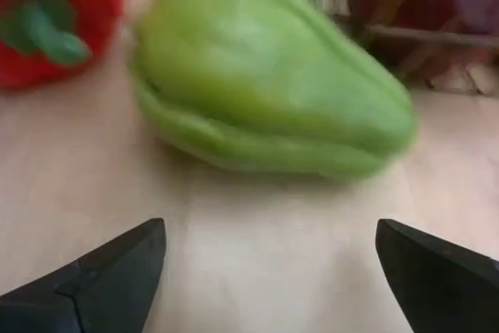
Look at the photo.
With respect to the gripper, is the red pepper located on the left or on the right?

Left, I think.

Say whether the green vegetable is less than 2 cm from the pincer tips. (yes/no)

no

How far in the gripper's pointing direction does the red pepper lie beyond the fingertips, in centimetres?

Around 2.0 cm to go.

